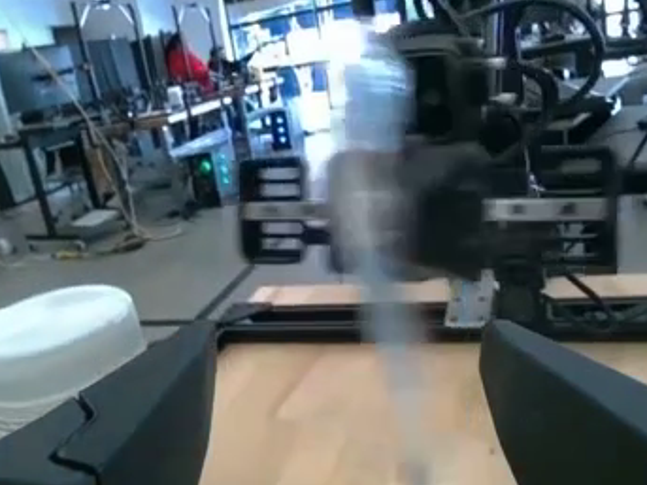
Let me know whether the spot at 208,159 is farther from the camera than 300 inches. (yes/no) no
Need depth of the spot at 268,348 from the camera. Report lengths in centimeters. Roughly 75.8 centimeters.
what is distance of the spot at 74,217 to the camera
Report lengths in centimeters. 468.8 centimeters.
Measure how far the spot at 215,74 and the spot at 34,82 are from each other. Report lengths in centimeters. About 142.9 centimeters, straight-line.
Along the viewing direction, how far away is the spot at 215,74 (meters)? 5.017 meters, roughly.
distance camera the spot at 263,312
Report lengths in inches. The depth is 32.2 inches.
